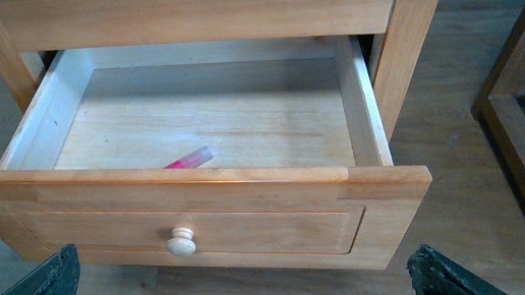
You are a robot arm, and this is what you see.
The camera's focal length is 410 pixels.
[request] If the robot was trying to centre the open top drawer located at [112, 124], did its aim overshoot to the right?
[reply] yes
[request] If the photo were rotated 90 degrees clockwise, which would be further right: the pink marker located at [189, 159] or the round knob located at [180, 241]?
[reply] the pink marker
